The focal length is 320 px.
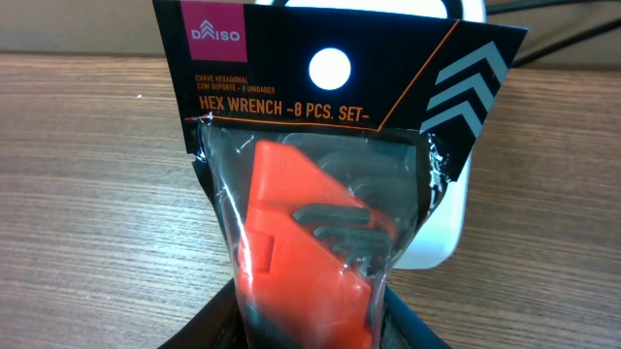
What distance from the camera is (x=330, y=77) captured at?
0.074 m

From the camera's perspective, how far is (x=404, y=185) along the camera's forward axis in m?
0.080

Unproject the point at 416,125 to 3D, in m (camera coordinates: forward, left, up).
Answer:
(0.080, -0.028, 0.012)

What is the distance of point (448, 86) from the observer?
0.075m

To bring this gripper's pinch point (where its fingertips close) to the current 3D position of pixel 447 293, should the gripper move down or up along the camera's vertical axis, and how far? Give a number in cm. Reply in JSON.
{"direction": "down", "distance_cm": 2.9}

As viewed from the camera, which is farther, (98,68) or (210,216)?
(98,68)

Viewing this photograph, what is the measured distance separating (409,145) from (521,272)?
0.133m

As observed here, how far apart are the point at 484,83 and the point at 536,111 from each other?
0.486ft

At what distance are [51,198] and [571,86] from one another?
1.147 ft

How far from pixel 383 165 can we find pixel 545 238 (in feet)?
0.473

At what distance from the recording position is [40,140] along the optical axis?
237 mm

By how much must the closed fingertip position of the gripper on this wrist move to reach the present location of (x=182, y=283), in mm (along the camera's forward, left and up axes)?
(95, 75, -32)

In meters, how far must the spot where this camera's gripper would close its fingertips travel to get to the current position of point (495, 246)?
0.127

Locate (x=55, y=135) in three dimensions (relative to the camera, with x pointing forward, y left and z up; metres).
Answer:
(0.236, 0.191, 0.029)

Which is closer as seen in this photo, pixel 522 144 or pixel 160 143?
pixel 522 144

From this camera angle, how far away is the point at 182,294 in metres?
0.188

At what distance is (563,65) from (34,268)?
14.34 inches

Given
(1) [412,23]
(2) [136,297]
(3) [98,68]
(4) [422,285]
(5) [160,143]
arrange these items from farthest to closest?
(3) [98,68], (5) [160,143], (2) [136,297], (4) [422,285], (1) [412,23]

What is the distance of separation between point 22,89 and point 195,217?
0.643 ft

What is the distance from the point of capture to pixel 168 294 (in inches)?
7.45

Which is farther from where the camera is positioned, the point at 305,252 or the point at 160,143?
the point at 160,143

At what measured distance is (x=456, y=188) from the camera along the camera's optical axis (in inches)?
4.63

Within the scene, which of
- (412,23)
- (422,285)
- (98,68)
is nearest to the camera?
(412,23)

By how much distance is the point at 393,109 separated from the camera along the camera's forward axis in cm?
7.8

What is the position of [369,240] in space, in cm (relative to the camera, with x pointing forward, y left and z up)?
(7.4, -1.4, -1.6)

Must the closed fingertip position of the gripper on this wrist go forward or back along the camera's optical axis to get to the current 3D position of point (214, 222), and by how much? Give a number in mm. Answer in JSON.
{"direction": "forward", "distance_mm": 103}

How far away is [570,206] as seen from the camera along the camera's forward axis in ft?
0.557
